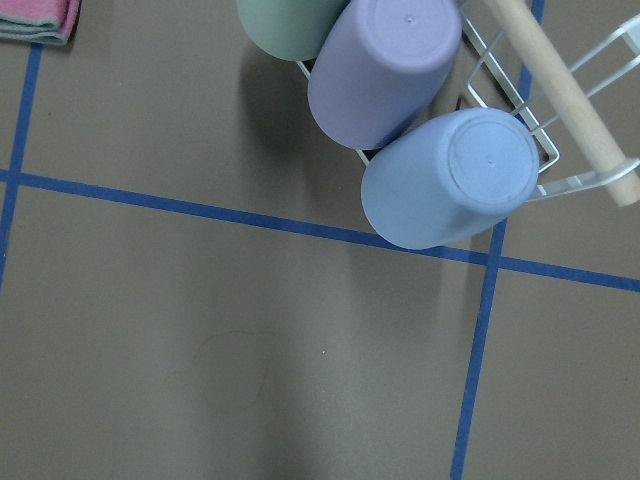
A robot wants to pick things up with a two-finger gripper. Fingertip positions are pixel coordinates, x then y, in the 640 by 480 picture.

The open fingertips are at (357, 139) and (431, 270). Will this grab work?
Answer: No

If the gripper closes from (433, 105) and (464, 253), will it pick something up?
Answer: Yes

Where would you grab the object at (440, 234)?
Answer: [[425, 103], [465, 257]]

